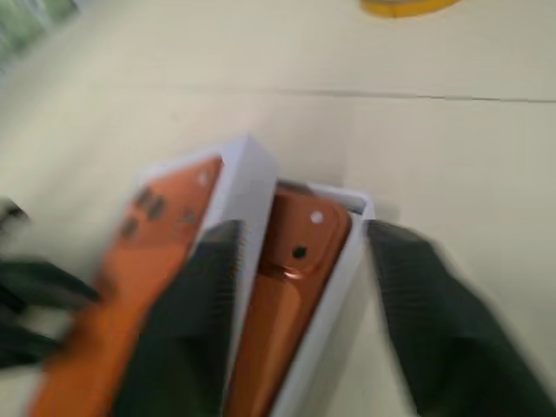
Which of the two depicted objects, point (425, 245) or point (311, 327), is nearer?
point (425, 245)

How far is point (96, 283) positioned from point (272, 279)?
0.312 feet

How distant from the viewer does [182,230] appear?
6.15 inches

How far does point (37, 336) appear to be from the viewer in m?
0.147

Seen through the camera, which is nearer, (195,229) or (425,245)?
(425,245)

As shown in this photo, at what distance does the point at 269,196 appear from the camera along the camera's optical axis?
6.47 inches

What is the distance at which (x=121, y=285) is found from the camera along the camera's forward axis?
0.538 feet

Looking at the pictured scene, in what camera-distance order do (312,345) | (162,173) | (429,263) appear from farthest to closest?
(162,173) → (312,345) → (429,263)

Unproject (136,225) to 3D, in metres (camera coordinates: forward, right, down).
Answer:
(0.185, -0.074, 0.009)

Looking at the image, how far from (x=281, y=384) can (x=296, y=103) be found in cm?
20.0

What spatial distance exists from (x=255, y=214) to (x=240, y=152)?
0.029 m

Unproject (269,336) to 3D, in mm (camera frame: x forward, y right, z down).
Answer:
(137, -2, 51)

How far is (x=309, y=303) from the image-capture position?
0.143 metres

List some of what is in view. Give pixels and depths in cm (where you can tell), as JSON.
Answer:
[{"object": "lid", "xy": [166, 252]}, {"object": "phone", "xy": [282, 278], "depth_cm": 15.2}]

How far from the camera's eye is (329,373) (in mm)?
139

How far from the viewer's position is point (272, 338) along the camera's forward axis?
0.448 feet

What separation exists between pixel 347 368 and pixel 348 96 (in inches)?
7.38

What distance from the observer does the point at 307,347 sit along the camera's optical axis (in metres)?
0.137
